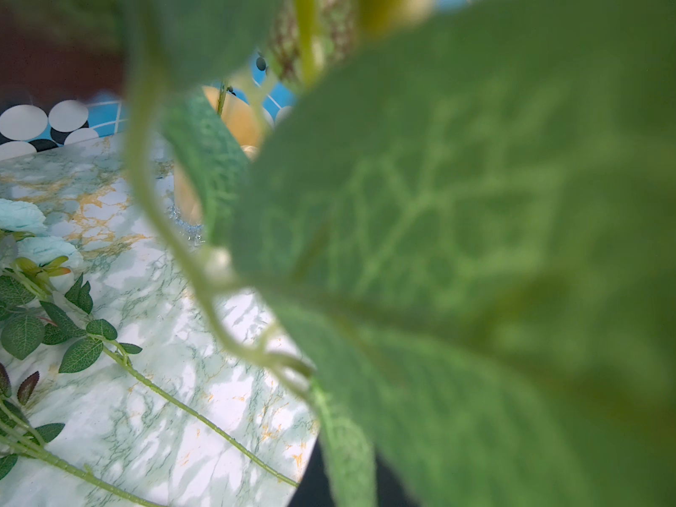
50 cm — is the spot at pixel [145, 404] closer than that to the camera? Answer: yes
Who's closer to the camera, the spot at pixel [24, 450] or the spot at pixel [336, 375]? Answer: Looks like the spot at pixel [336, 375].
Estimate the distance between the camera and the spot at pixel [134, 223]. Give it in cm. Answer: 48.4 cm from the camera.
